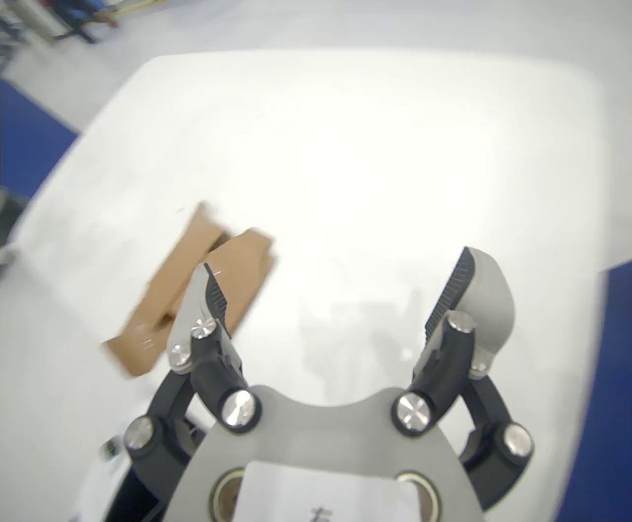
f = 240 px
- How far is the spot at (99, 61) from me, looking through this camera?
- Approximately 100.8 inches
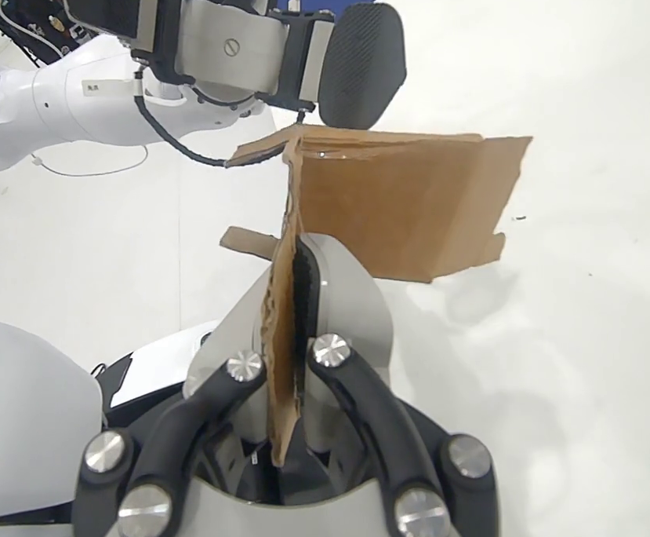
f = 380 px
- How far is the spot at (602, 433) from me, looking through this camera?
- Approximately 11.4 inches
